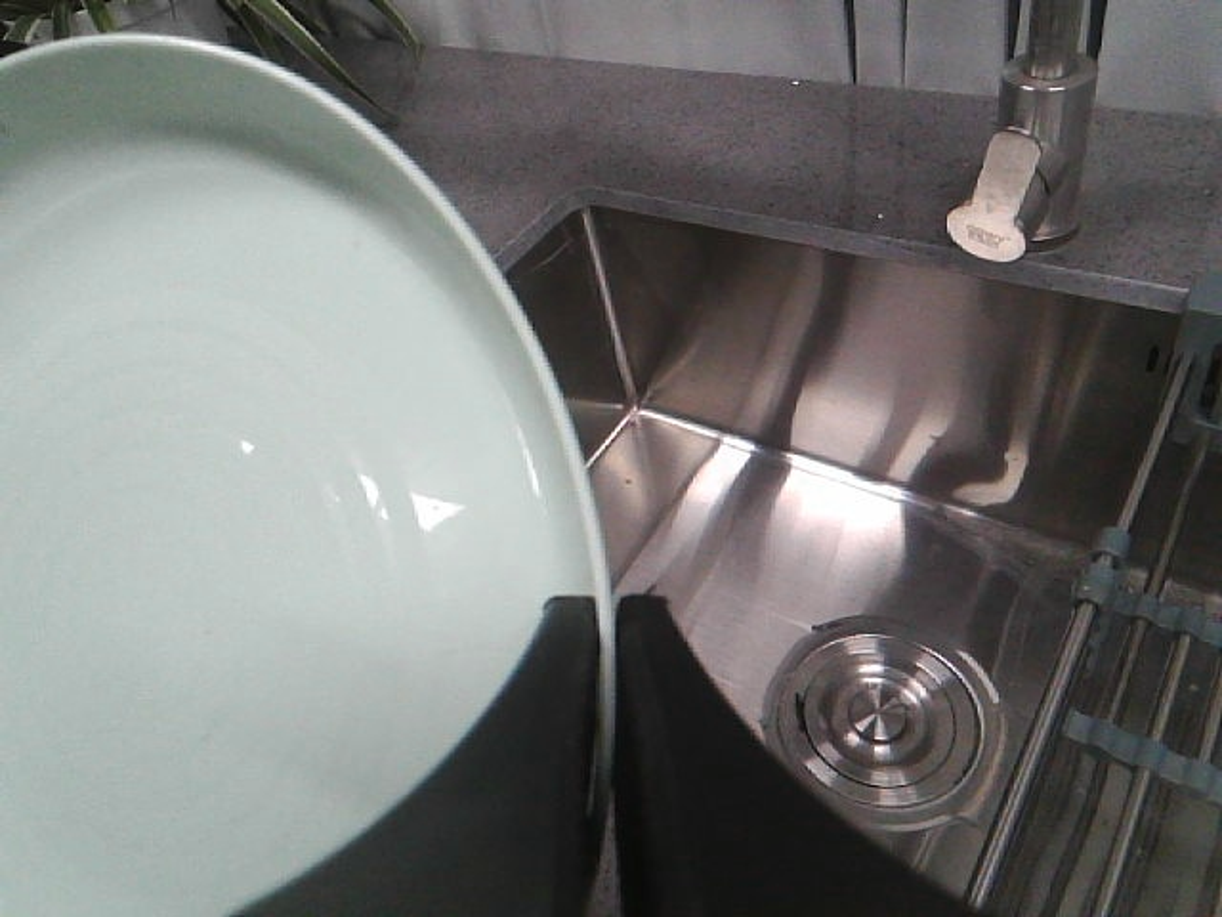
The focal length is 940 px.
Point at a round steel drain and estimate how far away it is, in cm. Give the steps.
Position in the image: (875, 717)
Opposite edges: (837, 797), (920, 642)
Size in the image = sqrt((920 - 837)**2 + (797 - 642)**2) = 176 px
Actual size ~ 10.9 cm
Depth = focal length * actual size / size in the image = 940 * 10.9 / 176 = 58.2 cm
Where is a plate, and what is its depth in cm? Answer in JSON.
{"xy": [298, 511], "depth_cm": 15.1}
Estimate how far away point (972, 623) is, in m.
0.59
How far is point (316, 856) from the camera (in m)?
0.14
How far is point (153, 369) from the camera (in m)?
0.16
